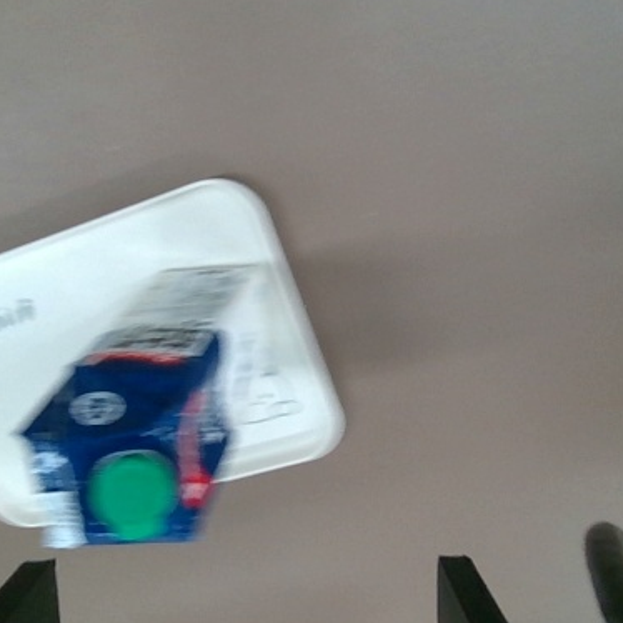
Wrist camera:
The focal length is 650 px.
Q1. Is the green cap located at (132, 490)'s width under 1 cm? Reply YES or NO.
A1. NO.

